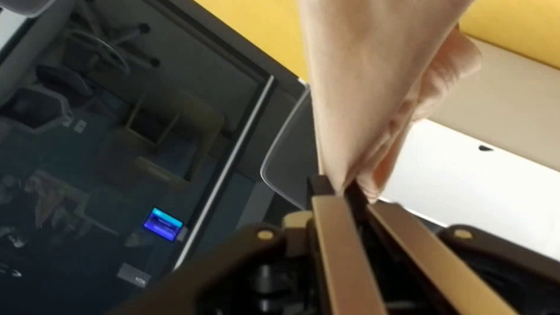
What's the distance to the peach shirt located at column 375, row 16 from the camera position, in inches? Roughly 6.0 inches from the viewpoint.
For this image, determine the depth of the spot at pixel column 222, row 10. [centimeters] It's roughly 80.8 centimeters from the lens.
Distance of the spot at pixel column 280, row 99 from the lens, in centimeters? The spot at pixel column 280, row 99 sits about 376.4 centimeters away.
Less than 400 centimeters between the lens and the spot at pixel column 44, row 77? yes
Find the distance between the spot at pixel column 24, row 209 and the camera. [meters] Approximately 3.309 meters.
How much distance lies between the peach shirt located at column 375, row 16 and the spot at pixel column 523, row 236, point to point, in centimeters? roughly 83.3 centimeters
